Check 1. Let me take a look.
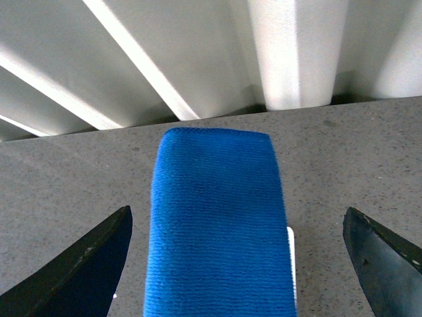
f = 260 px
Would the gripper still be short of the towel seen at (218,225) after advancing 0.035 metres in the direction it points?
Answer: Yes
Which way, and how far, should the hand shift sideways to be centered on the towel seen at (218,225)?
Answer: 0.004 metres to the left
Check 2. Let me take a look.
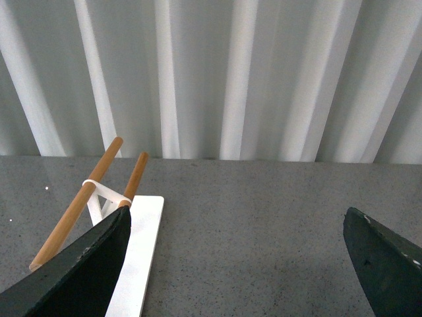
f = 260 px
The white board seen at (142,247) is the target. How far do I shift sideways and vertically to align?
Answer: 0.116 metres to the left, then 0.251 metres down
